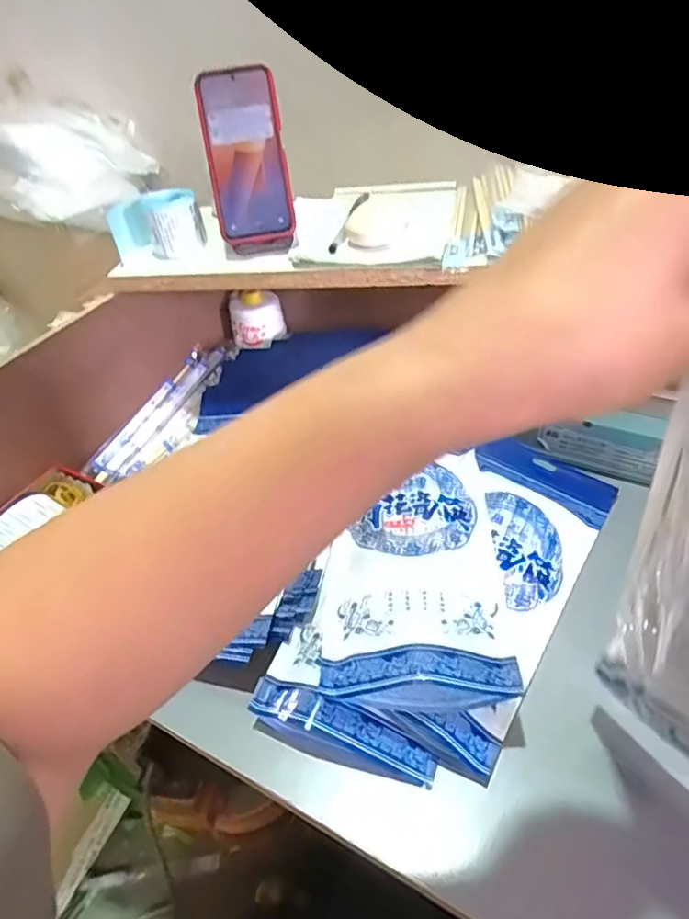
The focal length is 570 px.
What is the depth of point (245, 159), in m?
0.57
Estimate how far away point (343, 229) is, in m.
0.63
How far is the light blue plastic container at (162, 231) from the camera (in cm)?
62.0
